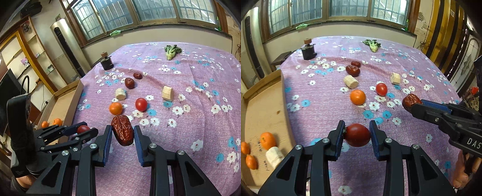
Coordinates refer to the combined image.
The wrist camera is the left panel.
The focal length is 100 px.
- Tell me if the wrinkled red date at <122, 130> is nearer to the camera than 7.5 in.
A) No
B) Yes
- B) Yes
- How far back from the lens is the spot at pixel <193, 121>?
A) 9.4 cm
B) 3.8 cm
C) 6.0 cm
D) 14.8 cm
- D) 14.8 cm
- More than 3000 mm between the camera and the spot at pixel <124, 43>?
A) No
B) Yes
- A) No
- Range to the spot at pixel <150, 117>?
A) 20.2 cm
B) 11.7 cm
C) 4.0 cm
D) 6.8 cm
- A) 20.2 cm
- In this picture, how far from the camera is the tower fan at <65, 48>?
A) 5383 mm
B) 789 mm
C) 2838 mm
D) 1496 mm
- D) 1496 mm
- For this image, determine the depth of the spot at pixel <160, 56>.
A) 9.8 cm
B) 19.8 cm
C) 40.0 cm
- C) 40.0 cm
